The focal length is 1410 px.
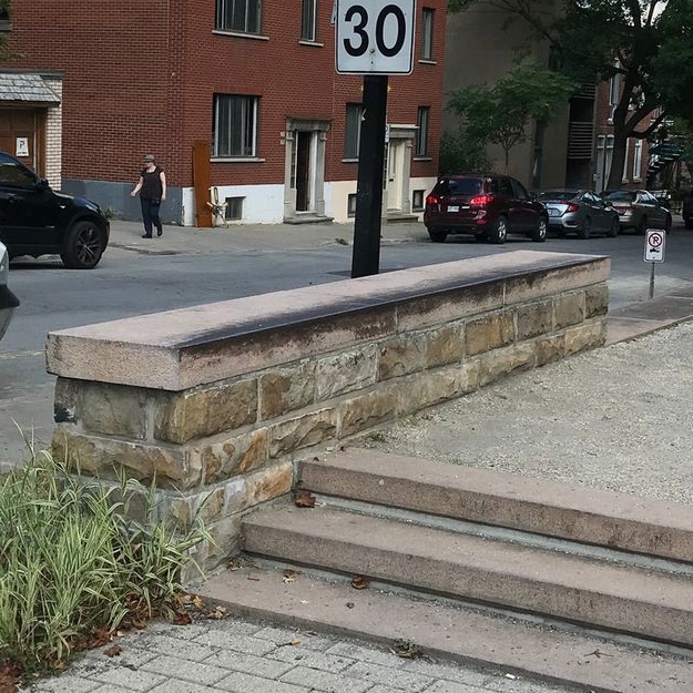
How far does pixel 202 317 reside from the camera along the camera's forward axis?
19.7 ft

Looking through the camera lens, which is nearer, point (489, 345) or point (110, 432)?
point (110, 432)

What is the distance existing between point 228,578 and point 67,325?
818 centimetres

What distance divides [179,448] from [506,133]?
41.8 m

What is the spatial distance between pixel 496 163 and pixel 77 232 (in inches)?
1262

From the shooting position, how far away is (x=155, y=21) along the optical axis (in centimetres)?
3185

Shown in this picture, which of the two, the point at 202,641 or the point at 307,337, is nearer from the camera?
the point at 202,641

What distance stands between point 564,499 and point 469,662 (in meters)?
0.94

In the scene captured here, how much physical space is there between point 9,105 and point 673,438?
2764cm

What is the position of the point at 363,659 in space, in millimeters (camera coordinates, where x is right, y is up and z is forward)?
(58, -1072, 4912)

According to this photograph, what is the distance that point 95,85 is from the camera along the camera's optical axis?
32.9 m

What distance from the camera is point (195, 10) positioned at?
32.0 metres

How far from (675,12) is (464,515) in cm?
4492

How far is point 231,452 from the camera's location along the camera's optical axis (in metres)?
5.61

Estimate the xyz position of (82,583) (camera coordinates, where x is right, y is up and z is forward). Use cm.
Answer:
(-92, -82, 496)

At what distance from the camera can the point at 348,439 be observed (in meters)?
6.49

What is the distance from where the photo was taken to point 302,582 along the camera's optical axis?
550 cm

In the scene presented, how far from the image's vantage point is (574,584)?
5033 millimetres

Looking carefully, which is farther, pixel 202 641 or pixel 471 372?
pixel 471 372

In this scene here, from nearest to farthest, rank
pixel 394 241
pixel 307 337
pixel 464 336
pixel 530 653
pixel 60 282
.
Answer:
pixel 530 653
pixel 307 337
pixel 464 336
pixel 60 282
pixel 394 241

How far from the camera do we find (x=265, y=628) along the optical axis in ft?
17.0

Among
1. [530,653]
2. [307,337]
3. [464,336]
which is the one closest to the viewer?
[530,653]

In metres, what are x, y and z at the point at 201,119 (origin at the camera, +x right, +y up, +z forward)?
(-3.40, 5.31, 32.77)
